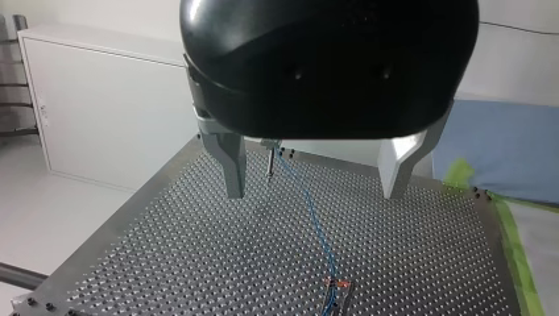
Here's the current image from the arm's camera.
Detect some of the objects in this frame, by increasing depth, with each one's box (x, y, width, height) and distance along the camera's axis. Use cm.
- metal rod: [0, 263, 47, 28]; 67.8 cm
- blue cable: [276, 149, 60, 167]; 93.6 cm
- green tape: [443, 158, 116, 158]; 107.4 cm
- blue foam pad: [434, 101, 125, 102]; 120.8 cm
- white cabinet: [20, 25, 178, 166]; 177.1 cm
- metal rack: [0, 14, 38, 123]; 193.2 cm
- metal rod: [0, 128, 38, 9]; 218.8 cm

